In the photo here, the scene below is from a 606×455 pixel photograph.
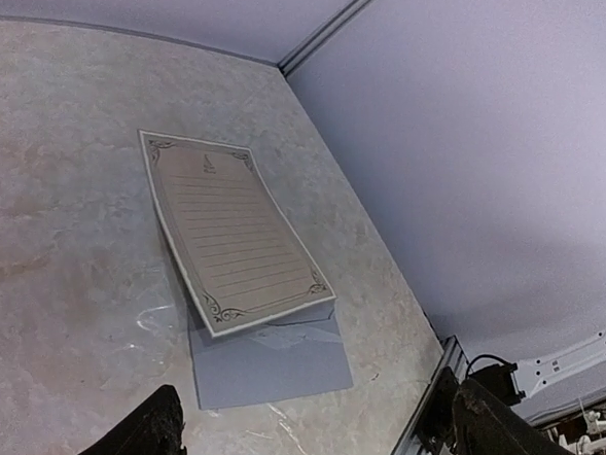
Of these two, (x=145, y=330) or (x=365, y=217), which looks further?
(x=365, y=217)

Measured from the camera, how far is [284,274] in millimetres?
410

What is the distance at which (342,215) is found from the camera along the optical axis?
24.84 inches

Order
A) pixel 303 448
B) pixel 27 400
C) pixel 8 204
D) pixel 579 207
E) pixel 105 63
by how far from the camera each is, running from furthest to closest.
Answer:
1. pixel 579 207
2. pixel 105 63
3. pixel 303 448
4. pixel 8 204
5. pixel 27 400

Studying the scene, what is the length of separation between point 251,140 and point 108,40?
26.6 centimetres

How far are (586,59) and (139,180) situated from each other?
762 mm

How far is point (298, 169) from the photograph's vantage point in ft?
1.98

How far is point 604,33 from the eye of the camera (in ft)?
1.47

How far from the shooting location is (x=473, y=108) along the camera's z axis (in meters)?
0.63

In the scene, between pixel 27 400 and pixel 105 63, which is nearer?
pixel 27 400

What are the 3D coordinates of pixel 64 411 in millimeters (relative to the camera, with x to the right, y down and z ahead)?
(-175, 134, 203)

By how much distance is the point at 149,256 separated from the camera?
0.33 m

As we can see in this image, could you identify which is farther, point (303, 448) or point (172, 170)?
point (172, 170)

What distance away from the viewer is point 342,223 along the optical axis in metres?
0.62

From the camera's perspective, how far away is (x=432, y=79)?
66.2 cm

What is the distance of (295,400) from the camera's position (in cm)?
36.3

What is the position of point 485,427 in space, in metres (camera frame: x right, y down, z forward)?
(0.044, 0.049, 0.072)

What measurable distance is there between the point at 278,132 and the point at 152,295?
1.294 ft

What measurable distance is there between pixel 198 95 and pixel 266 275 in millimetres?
294

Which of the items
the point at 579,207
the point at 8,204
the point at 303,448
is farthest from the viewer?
the point at 579,207

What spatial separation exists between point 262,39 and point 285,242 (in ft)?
1.58

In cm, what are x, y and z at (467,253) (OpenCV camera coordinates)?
(33.6, 5.4, 69.3)

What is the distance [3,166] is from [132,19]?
0.35 meters
